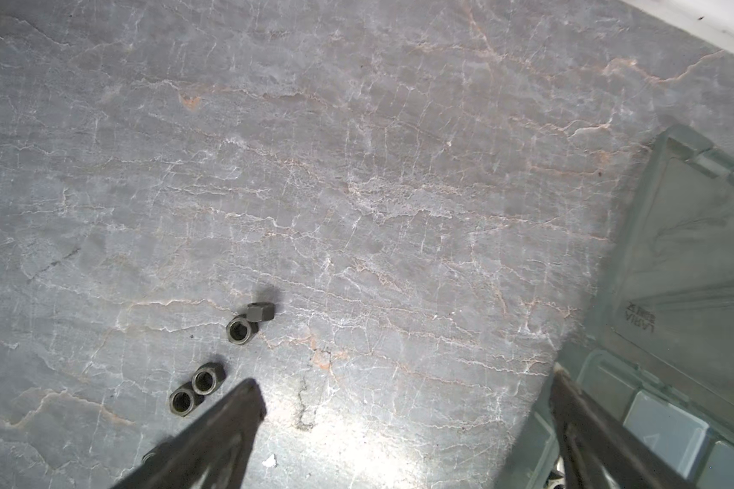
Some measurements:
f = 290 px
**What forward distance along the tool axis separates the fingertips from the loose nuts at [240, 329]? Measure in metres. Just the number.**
0.126

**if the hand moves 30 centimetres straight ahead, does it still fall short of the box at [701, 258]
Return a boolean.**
False

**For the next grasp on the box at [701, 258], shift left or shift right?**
right

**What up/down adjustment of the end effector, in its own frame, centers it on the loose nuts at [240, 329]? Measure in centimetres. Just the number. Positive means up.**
-9.3

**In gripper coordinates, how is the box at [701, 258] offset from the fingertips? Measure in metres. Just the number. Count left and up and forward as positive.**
[-0.262, -0.045, 0.159]

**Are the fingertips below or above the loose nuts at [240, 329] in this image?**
Below

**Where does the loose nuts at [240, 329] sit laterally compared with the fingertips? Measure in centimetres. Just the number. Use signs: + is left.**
14.3

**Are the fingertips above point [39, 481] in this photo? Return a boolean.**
True

